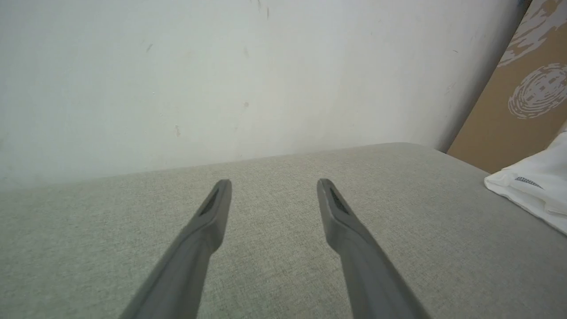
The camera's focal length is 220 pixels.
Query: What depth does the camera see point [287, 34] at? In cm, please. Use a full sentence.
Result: The depth at point [287, 34] is 42.6cm.
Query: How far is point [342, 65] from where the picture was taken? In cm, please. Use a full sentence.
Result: From the viewpoint of this photo, point [342, 65] is 52.4cm away.
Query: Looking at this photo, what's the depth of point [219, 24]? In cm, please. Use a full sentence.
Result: The depth at point [219, 24] is 36.2cm.
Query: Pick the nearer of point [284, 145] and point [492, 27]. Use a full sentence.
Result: Comparing how far point [284, 145] and point [492, 27] are from the camera, the nearer is point [284, 145].
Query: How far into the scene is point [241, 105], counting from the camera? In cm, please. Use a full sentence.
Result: The camera sees point [241, 105] at a depth of 45.3cm.
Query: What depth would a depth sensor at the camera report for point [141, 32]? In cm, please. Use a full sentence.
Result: Point [141, 32] lies at roughly 31.9cm from the camera.
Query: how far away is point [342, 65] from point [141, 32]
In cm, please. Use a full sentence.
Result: Measured point to point, point [141, 32] and point [342, 65] are 41.7cm apart.
